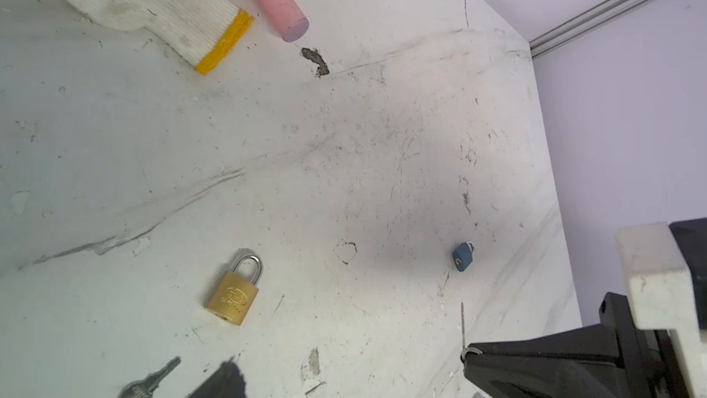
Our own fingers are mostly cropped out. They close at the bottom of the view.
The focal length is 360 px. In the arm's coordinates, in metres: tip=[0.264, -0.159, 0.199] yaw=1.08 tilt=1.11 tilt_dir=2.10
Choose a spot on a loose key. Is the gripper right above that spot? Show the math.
Loose key: pixel (141, 393)
Where the gripper would land: (170, 366)
Error right in the image ≈ -0.012 m
Error up in the image ≈ -0.012 m
Image right, in the arm's axes = (cos(yaw), sin(yaw)) = (cos(1.08), sin(1.08)) = (0.471, 0.882)
Image up, in the arm's axes = (-sin(yaw), cos(yaw)) = (-0.882, 0.471)
Move = error right * image right + error up * image up = -0.012 * (0.471, 0.882) + (-0.012) * (-0.882, 0.471) = (0.005, -0.016) m
New position = tip + move = (0.264, -0.159) + (0.005, -0.016) = (0.269, -0.175) m
Distance to move = sqrt(0.005^2 + (-0.016)^2) = 0.017 m
Lined up (within 0.02 m)? 0.017 < 0.02, so yes
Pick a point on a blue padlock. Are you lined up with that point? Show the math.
Blue padlock: pixel (462, 256)
Where the gripper would land: (170, 366)
Error right in the image ≈ 0.284 m
Error up in the image ≈ 0.102 m
Image right, in the arm's axes = (cos(yaw), sin(yaw)) = (cos(1.08), sin(1.08)) = (0.471, 0.882)
Image up, in the arm's axes = (-sin(yaw), cos(yaw)) = (-0.882, 0.471)
Move = error right * image right + error up * image up = 0.284 * (0.471, 0.882) + 0.102 * (-0.882, 0.471) = (0.044, 0.299) m
New position = tip + move = (0.264, -0.159) + (0.044, 0.299) = (0.308, 0.140) m
Distance to move = sqrt(0.044^2 + 0.299^2) = 0.302 m
Lined up (within 0.02 m)? 0.302 >= 0.02, so no
